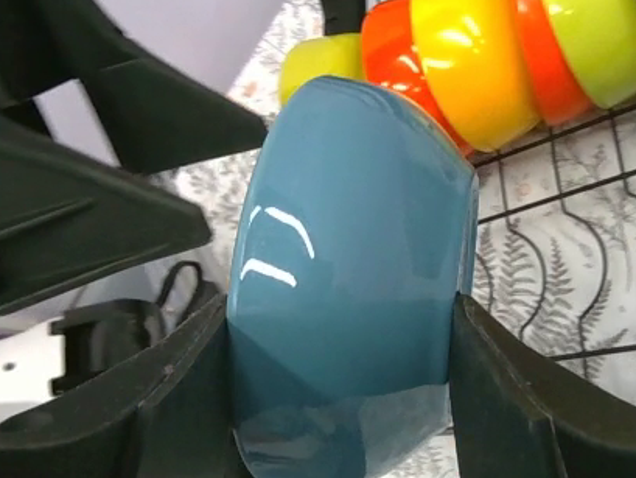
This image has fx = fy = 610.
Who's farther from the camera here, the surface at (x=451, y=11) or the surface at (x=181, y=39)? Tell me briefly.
It would be the surface at (x=181, y=39).
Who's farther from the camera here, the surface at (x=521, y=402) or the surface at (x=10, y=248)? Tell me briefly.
It would be the surface at (x=10, y=248).
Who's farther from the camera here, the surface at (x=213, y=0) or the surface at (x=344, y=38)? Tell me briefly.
It would be the surface at (x=213, y=0).
